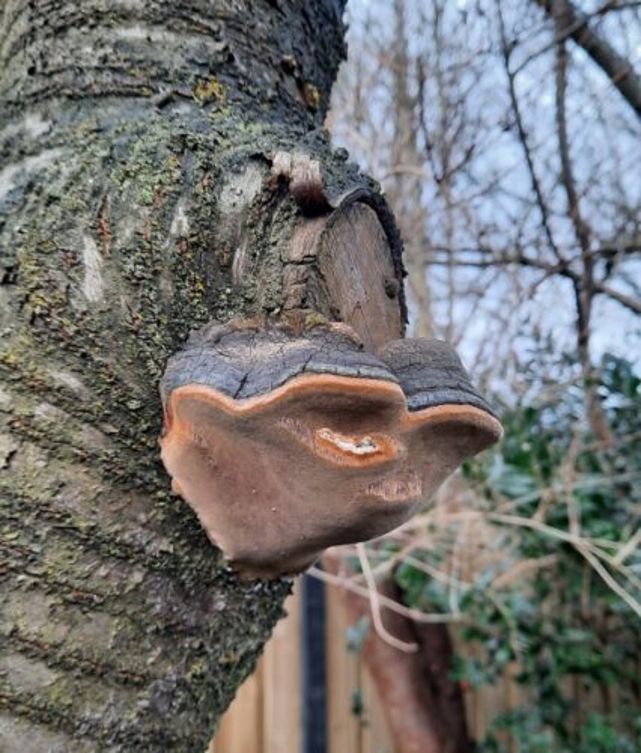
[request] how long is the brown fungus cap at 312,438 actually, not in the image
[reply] Around 12.0 centimeters, longest side.
